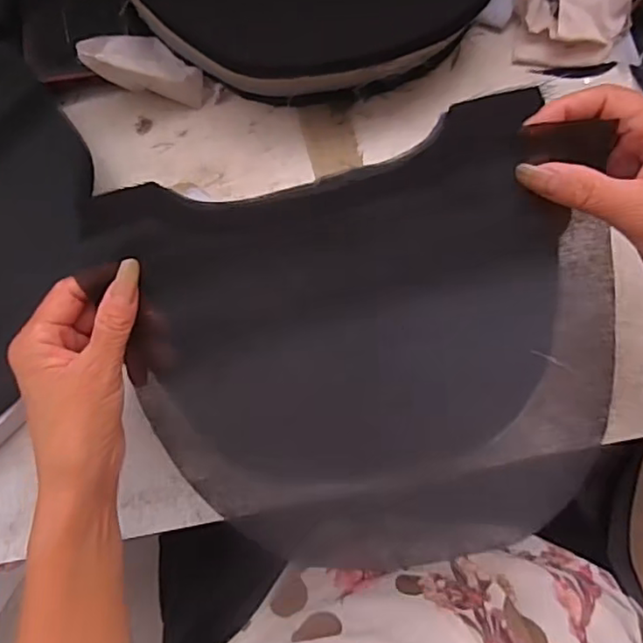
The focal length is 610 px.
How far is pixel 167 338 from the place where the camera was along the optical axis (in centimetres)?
33.7

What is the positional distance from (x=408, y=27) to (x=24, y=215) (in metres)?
0.281

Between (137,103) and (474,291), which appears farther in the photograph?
(137,103)

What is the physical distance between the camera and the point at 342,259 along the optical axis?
323 millimetres

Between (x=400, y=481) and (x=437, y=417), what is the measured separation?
0.121 feet

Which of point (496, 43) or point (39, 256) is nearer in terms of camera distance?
point (39, 256)

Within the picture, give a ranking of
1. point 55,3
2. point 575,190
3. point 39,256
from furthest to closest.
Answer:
1. point 55,3
2. point 39,256
3. point 575,190

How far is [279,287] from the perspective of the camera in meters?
0.318

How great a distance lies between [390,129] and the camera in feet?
1.425

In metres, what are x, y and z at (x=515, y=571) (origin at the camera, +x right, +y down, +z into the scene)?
(0.134, 0.172, 0.451)

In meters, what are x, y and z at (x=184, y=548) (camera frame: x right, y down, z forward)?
(-0.111, 0.179, 0.498)

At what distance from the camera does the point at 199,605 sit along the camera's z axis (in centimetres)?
48.4

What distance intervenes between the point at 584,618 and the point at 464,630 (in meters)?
0.094

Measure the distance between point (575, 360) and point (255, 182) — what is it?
0.791ft

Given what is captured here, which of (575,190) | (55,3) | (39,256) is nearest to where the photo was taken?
(575,190)

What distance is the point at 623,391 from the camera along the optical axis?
406 millimetres

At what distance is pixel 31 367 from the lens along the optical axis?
309mm

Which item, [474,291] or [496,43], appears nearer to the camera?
[474,291]

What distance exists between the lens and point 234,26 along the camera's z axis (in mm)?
386

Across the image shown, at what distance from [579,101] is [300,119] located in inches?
7.87

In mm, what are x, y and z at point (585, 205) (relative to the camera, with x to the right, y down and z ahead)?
(126, -57, 298)

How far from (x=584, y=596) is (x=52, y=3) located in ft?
1.860

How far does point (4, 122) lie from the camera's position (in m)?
0.410
